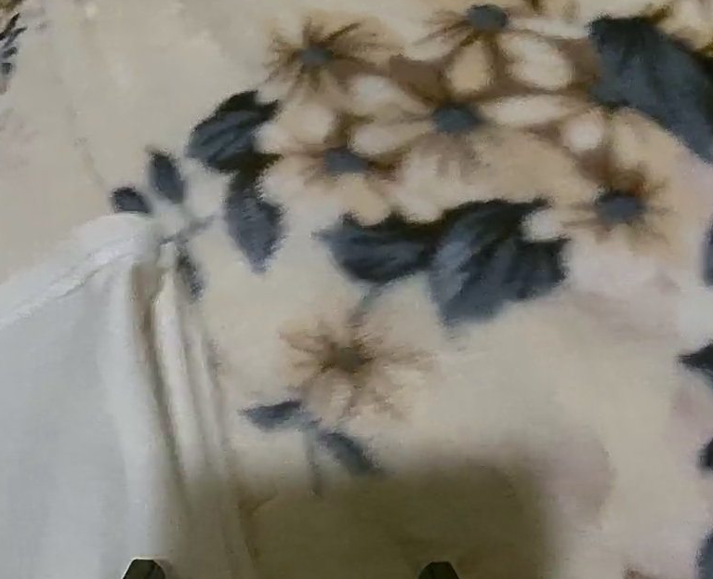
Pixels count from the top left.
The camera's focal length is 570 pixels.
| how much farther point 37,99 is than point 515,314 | 7.9 centimeters |
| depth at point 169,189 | 18.3 centimeters |
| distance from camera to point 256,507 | 14.9 centimeters |
